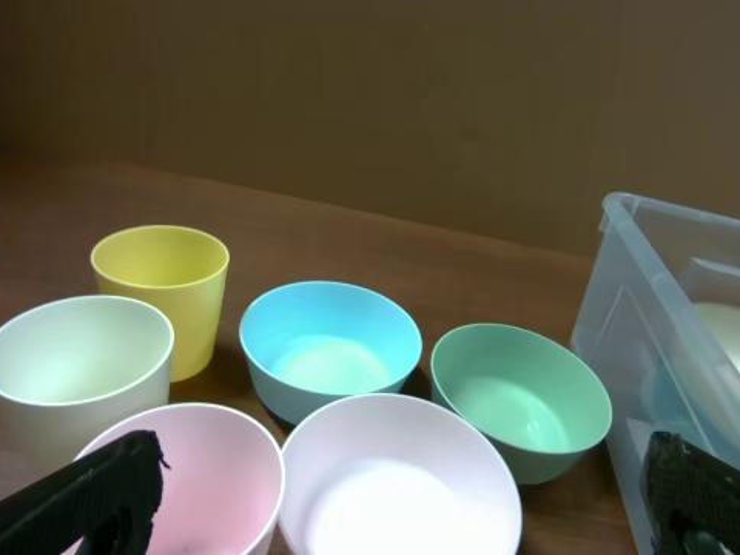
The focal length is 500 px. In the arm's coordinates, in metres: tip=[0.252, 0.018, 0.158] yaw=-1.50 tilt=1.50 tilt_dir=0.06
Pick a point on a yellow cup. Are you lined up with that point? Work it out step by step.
Yellow cup: at (159, 262)
Where the gripper would land if it went straight down: below the picture
Error right in the picture ≈ -0.146 m
Error up in the picture ≈ 0.228 m
Picture right, in the arm's axes = (cos(yaw), sin(yaw)) = (cos(-1.50), sin(-1.50)) = (0.071, -0.997)
Picture up, in the arm's axes = (-sin(yaw), cos(yaw)) = (0.997, 0.071)
Move = error right × picture right + error up × picture up = -0.146 × (0.071, -0.997) + 0.228 × (0.997, 0.071) = (0.217, 0.162) m
Target = tip + move = (0.252, 0.018) + (0.217, 0.162) = (0.469, 0.180) m
Length of the move = √(0.217² + 0.162²) = 0.271 m
Lined up (within 0.02 m)? 0.271 ≥ 0.02, so no
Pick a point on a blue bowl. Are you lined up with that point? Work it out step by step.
Blue bowl: at (330, 338)
Where the gripper would land if it went straight down: below the picture
Error right in the picture ≈ -0.026 m
Error up in the picture ≈ 0.248 m
Picture right, in the arm's axes = (cos(yaw), sin(yaw)) = (cos(-1.50), sin(-1.50)) = (0.071, -0.997)
Picture up, in the arm's axes = (-sin(yaw), cos(yaw)) = (0.997, 0.071)
Move = error right × picture right + error up × picture up = -0.026 × (0.071, -0.997) + 0.248 × (0.997, 0.071) = (0.245, 0.044) m
Target = tip + move = (0.252, 0.018) + (0.245, 0.044) = (0.497, 0.062) m
Length of the move = √(0.245² + 0.044²) = 0.249 m
Lined up (within 0.02 m)? 0.249 ≥ 0.02, so no
